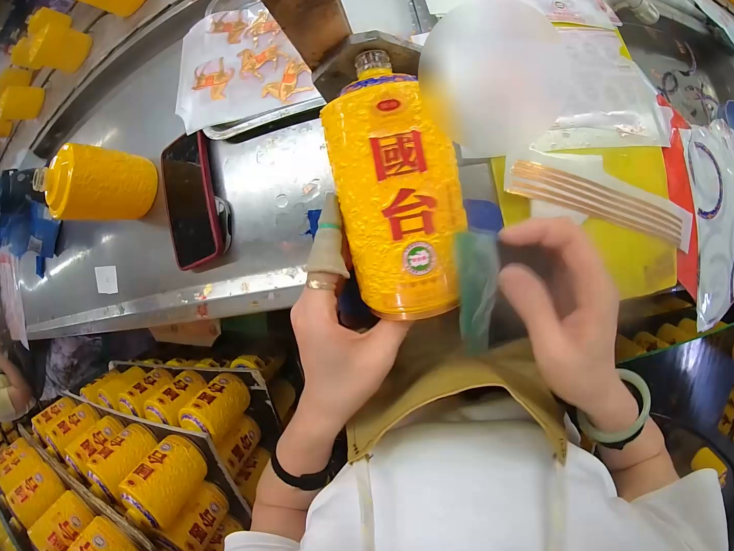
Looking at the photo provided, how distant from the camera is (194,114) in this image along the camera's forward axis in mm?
315

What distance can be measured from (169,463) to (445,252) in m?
0.46

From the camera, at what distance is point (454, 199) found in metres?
0.19

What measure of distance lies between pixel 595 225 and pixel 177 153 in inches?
19.77

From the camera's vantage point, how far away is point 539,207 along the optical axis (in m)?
0.27

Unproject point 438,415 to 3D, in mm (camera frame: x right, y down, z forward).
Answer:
(67, 135, 279)

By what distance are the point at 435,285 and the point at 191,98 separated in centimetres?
37.8

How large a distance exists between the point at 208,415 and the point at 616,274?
631mm

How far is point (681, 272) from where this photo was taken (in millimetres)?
251

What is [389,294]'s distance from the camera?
0.20 metres

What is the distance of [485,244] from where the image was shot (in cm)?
17.4

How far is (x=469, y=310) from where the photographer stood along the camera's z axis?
0.20 meters

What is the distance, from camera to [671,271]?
25.3 centimetres

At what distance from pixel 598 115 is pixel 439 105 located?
0.615 feet

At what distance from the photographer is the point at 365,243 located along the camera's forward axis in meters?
0.20

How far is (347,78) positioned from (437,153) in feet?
0.35

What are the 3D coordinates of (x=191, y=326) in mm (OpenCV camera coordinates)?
(-421, 120, 664)

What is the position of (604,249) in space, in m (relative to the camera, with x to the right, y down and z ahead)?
(0.254, -0.028, 0.268)
